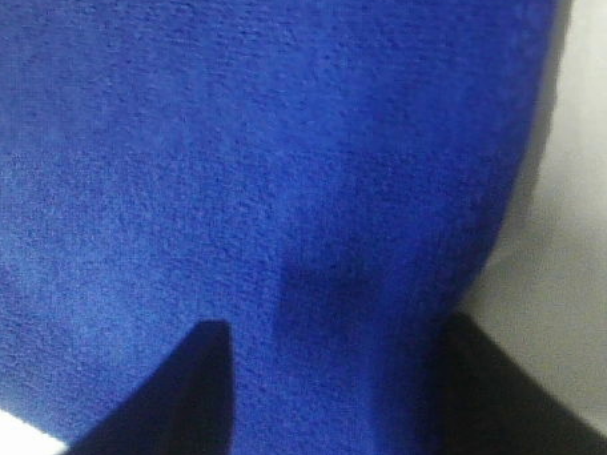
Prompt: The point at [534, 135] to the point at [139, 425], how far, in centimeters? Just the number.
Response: 6.7

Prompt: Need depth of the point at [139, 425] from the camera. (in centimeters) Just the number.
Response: 8.5

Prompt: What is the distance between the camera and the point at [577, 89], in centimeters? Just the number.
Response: 8.9

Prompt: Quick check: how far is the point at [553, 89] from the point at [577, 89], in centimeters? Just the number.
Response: 0.4

